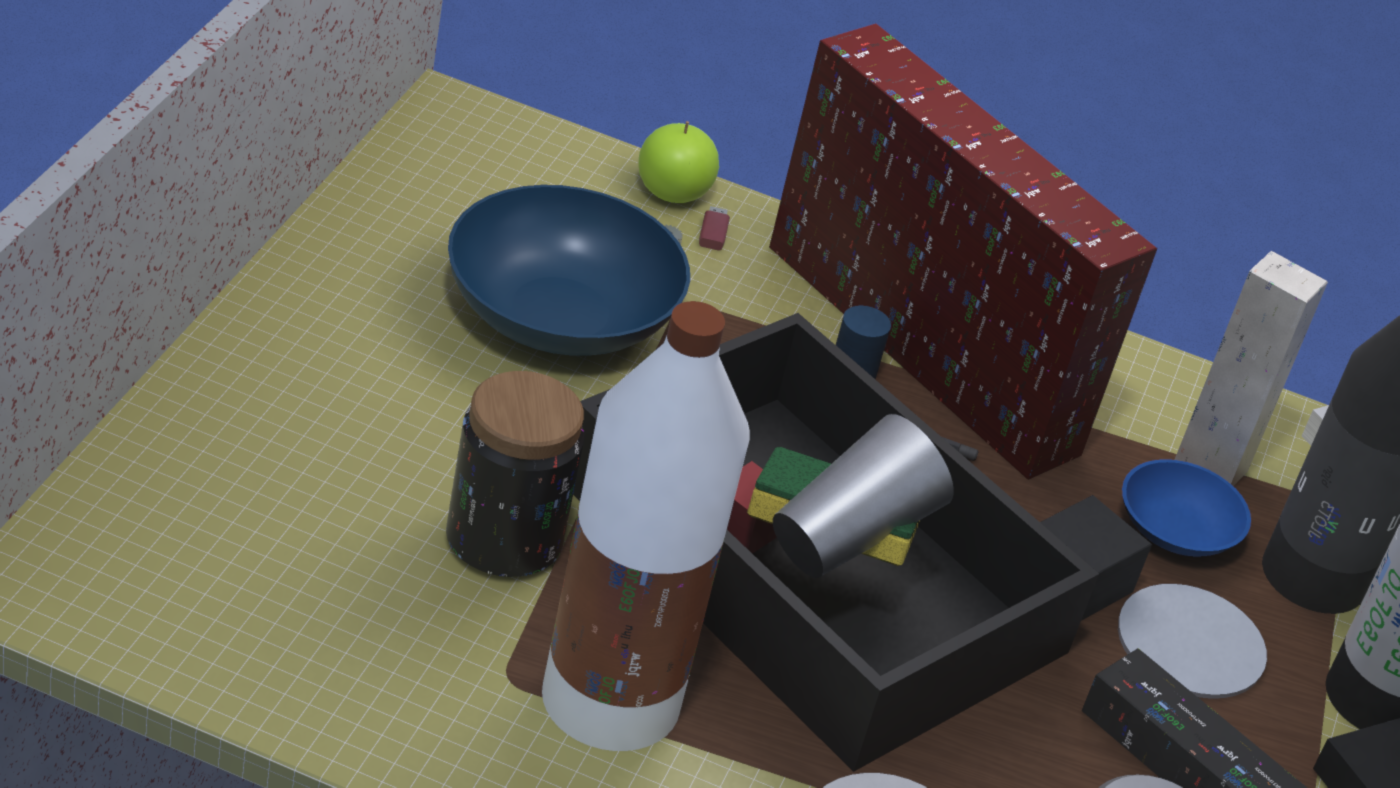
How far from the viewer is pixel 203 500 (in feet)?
5.654

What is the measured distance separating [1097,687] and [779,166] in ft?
5.945

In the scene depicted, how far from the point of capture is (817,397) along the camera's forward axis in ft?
6.115

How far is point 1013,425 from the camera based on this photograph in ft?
6.170

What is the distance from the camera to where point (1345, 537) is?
1790 mm

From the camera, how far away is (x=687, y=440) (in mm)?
1469

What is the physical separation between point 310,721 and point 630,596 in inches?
8.67

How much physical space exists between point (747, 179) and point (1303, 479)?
167.4 centimetres

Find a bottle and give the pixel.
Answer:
(647, 540)

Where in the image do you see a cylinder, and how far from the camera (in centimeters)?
(864,336), 190.2 centimeters

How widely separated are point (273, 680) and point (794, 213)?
0.600 meters

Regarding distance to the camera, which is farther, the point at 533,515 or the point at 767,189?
the point at 767,189

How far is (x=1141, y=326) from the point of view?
10.875ft

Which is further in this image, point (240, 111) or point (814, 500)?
point (240, 111)

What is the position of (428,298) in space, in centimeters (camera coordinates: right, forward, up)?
(-19.8, 192.2, 7.0)

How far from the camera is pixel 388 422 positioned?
181.3cm

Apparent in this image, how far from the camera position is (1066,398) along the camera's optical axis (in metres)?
1.846

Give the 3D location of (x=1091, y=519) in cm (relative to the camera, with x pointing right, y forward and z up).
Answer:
(26.7, 179.3, -8.6)

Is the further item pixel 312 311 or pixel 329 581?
pixel 312 311
